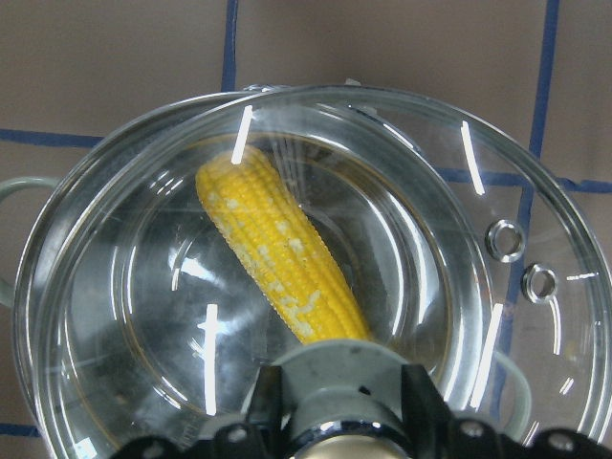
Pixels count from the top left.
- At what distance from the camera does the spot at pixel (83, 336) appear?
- approximately 214 millimeters
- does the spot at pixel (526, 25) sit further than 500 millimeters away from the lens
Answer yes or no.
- no
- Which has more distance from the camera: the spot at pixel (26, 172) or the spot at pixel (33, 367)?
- the spot at pixel (26, 172)
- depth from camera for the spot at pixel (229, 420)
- approximately 119 millimeters
